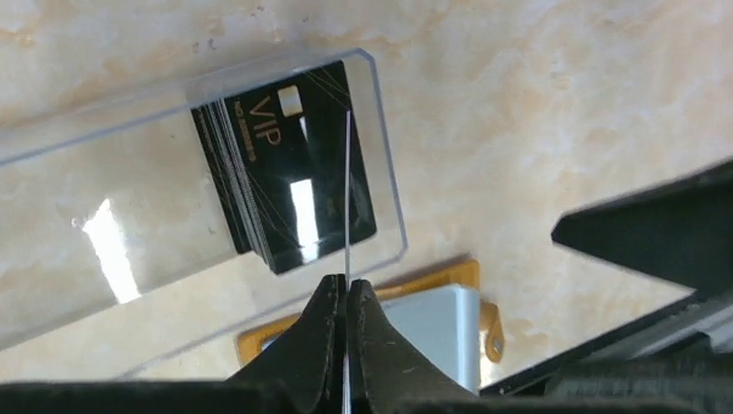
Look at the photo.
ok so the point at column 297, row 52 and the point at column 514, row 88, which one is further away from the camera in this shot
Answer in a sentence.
The point at column 514, row 88 is further.
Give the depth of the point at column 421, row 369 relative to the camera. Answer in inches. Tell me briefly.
3.3 in, roughly.
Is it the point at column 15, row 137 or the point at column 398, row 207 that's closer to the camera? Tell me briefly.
Going with the point at column 15, row 137.
